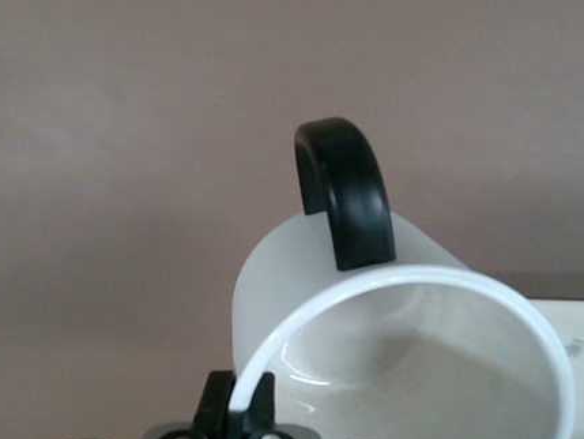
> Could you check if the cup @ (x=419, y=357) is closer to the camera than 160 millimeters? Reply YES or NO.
NO
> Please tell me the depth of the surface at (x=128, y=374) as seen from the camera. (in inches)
Its depth is about 18.3 inches.
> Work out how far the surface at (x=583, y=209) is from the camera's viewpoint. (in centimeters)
I'd say 45.3 centimeters.
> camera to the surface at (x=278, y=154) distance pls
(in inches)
It's 17.6 inches away.
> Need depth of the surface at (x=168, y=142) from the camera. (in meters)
Roughly 0.446 meters from the viewpoint.
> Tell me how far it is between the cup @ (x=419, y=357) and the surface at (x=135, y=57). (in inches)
Best guess: 13.8 inches.
